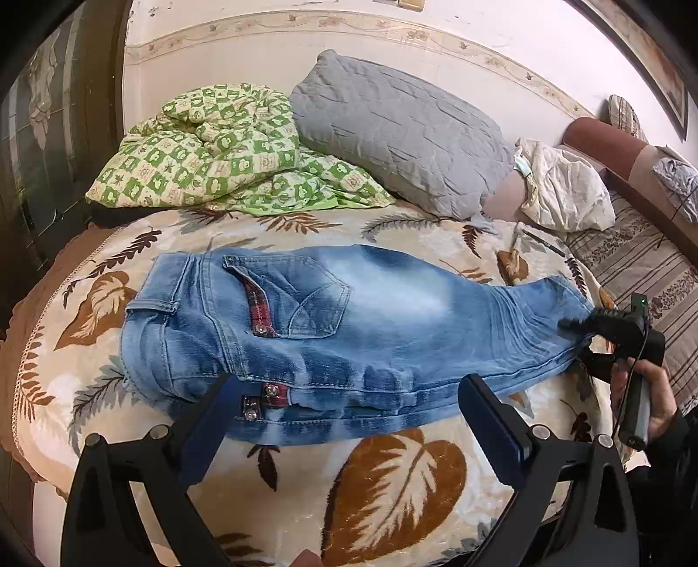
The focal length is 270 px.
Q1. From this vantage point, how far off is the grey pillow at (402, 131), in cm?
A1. Close to 50.7 centimeters.

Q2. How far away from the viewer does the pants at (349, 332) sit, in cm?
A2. 25.7 centimeters from the camera.

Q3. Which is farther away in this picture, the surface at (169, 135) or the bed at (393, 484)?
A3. It would be the surface at (169, 135).

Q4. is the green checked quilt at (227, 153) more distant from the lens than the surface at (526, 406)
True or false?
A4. true

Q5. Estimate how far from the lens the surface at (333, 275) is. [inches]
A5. Roughly 11.7 inches from the viewpoint.

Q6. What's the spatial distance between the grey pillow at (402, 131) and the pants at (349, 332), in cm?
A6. About 49.5 centimeters apart.

